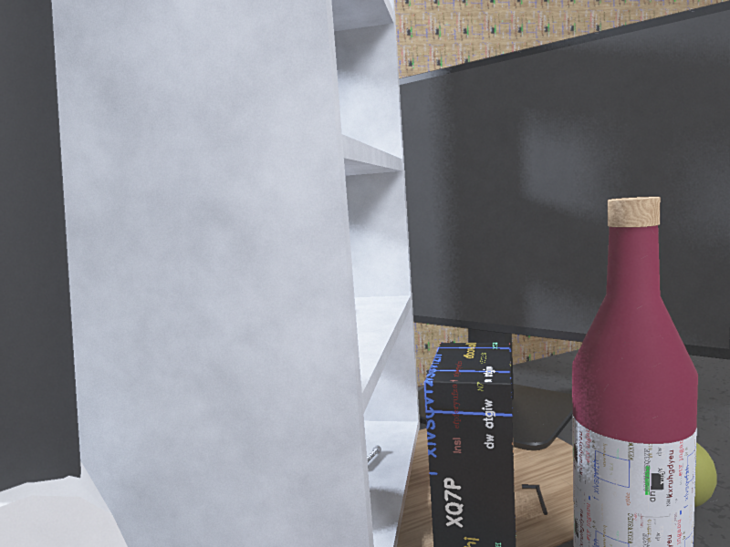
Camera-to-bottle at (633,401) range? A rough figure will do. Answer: I'd estimate 32 centimetres.
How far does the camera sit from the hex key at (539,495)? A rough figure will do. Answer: Estimated at 51 centimetres.
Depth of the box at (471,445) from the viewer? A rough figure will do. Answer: The camera is 37 centimetres from the box at (471,445).
